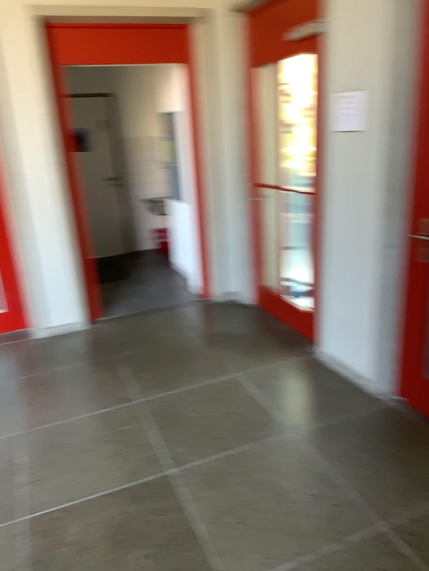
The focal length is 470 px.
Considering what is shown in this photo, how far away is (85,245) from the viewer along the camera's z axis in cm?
412

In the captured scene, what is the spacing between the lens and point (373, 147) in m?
2.40

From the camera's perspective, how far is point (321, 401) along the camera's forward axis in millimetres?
2746

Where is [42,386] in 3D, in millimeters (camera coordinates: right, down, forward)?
(-1125, 702, 3115)

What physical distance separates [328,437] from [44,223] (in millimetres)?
2673

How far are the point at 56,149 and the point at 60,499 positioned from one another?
8.60 feet

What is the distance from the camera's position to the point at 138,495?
2.13m

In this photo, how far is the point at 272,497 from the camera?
6.80 feet

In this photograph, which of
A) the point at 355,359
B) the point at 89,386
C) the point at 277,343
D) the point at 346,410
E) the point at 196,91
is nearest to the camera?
the point at 346,410

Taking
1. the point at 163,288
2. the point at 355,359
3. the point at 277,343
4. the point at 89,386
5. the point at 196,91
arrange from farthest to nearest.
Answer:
the point at 163,288, the point at 196,91, the point at 277,343, the point at 89,386, the point at 355,359

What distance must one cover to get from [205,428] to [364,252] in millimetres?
1291

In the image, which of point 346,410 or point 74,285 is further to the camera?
point 74,285

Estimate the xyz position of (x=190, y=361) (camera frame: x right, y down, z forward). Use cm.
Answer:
(-17, 58, 333)

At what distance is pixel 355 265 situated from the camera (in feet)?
8.72

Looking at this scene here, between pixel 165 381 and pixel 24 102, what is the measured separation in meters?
2.29

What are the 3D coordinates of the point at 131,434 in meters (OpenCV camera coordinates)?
(-0.44, 0.84, 2.56)

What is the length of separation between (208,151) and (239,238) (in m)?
0.80

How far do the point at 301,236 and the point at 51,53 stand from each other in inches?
92.0

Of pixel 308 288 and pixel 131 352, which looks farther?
pixel 131 352

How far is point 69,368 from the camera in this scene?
131 inches

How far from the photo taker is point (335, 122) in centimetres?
257

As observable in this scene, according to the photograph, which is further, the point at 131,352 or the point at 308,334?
the point at 131,352

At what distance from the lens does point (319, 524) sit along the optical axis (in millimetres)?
1925
